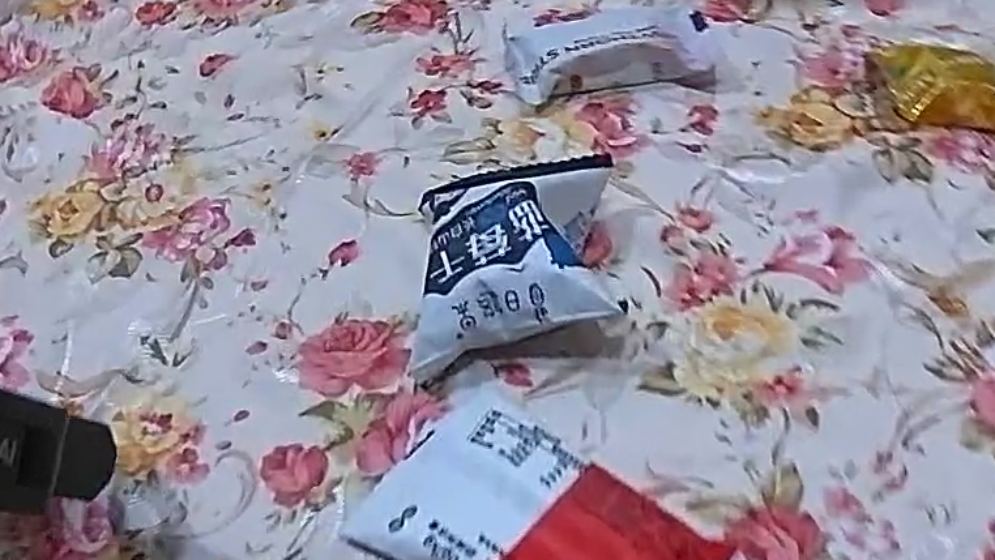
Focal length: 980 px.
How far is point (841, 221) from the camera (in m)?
0.260
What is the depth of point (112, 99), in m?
0.312
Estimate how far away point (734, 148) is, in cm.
27.8
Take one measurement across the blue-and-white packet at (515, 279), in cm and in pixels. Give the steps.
Physical size ≈ 4.4 cm
Edge pixels: (498, 170), (525, 342)
Size in pixels = √((525 − 498)² + (342 − 170)²) = 174 px
